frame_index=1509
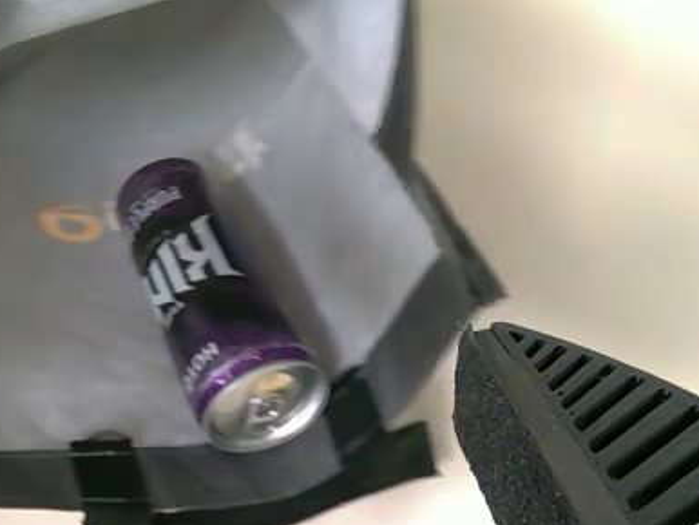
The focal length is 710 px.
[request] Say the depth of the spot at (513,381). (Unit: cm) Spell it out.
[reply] Ten centimetres.
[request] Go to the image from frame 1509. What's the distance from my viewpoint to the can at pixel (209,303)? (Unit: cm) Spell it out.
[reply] Twenty-nine centimetres.
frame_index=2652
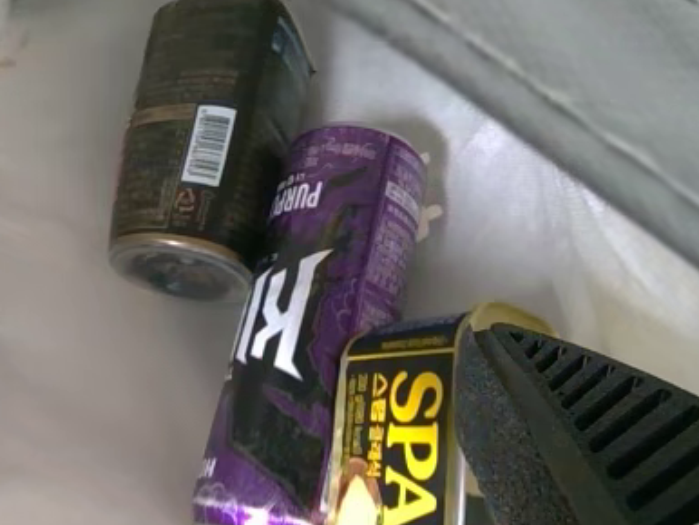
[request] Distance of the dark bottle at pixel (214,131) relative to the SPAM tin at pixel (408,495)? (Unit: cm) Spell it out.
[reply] Fifteen centimetres.
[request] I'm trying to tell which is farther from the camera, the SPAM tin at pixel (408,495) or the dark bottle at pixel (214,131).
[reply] The dark bottle.
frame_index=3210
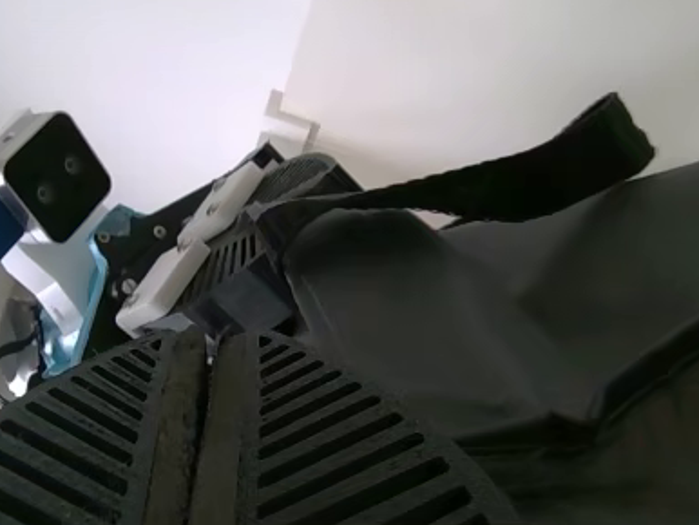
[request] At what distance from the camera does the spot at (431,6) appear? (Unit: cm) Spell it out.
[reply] Fifty-six centimetres.
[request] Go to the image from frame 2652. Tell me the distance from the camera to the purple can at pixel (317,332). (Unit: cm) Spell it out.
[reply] Twenty-four centimetres.
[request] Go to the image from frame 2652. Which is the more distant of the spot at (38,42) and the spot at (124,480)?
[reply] The spot at (38,42).
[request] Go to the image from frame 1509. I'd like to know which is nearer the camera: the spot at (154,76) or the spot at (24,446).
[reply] The spot at (24,446).
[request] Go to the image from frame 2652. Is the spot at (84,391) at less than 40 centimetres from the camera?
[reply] Yes.
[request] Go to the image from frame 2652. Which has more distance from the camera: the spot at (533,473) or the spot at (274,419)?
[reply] The spot at (274,419).
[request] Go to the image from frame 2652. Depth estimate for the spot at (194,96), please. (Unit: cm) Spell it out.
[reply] Twenty-eight centimetres.
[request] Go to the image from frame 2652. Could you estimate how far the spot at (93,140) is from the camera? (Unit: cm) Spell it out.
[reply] Thirty centimetres.
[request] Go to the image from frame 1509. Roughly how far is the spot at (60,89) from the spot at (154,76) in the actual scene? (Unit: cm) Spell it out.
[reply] Six centimetres.
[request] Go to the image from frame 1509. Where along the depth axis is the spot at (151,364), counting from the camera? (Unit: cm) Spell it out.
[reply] Thirty-two centimetres.
